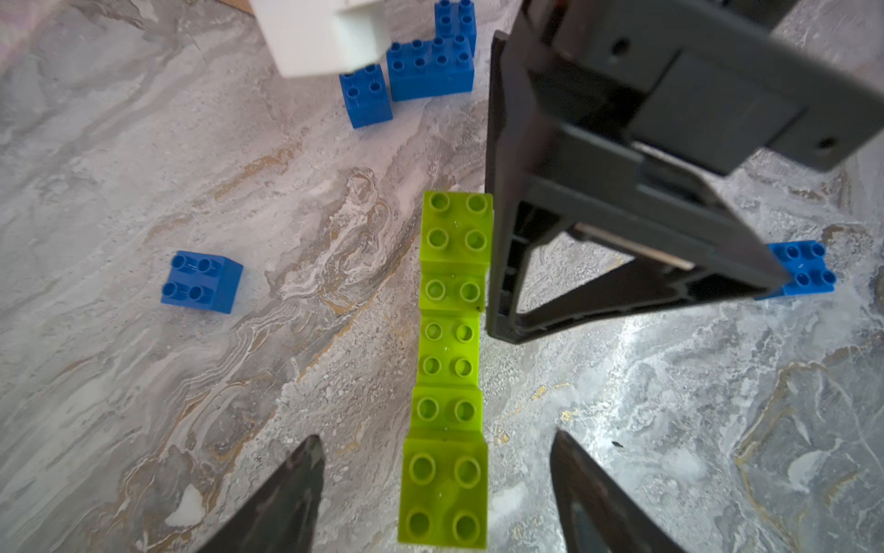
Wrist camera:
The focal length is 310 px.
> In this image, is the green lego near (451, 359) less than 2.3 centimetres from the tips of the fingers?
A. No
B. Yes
A
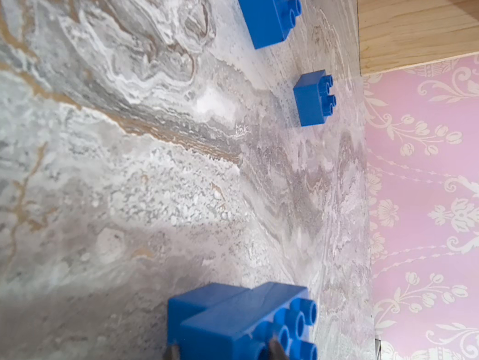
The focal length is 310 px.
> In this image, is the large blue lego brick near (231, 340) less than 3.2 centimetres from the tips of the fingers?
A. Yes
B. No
A
